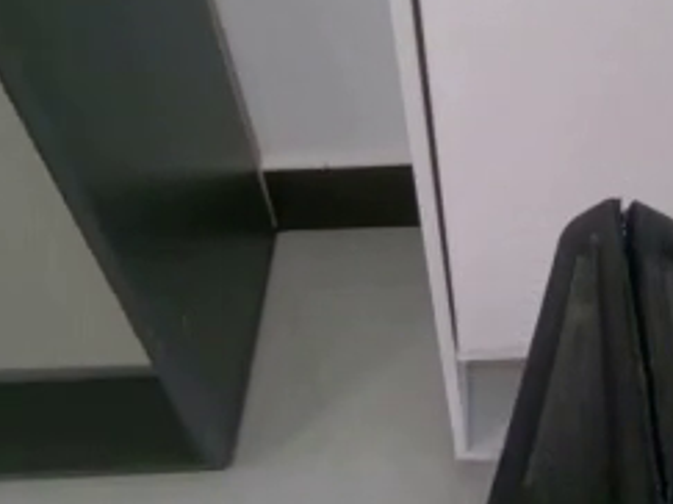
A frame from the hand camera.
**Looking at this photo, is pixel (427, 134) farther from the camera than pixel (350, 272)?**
no

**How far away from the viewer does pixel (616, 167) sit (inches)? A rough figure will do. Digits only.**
14

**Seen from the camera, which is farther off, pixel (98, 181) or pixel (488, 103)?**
pixel (98, 181)

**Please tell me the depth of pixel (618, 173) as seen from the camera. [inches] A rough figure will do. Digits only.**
14

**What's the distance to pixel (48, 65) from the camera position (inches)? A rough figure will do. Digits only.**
14

